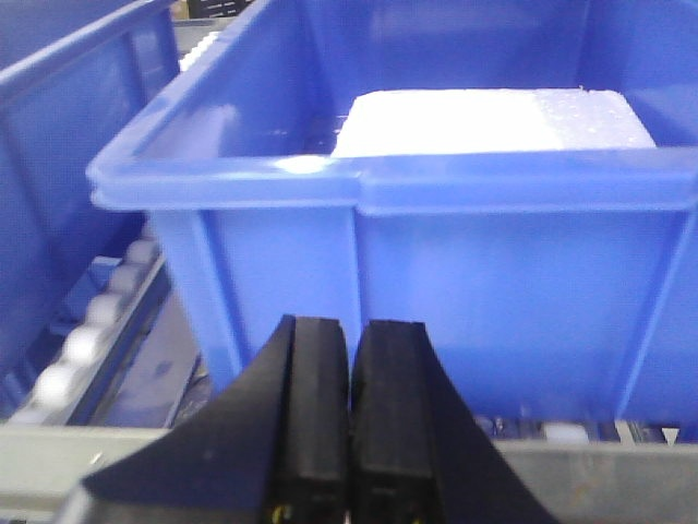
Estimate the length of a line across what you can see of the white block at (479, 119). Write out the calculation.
True span ≈ 23.8 cm
Opposite edges: (344, 124), (635, 115)
Apparent span = √((635 - 344)² + (124 - 115)²) = 291 px
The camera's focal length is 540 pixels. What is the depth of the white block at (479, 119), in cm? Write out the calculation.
Distance from the camera = focal length · true span / apparent span = 540 · 23.8 / 291 = 44.2 cm
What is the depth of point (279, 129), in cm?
49.8
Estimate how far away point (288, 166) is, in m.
0.210
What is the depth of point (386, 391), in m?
0.089
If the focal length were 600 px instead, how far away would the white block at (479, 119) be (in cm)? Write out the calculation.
Distance from the camera = focal length · true span / apparent span = 600 · 23.8 / 291 = 49.1 cm
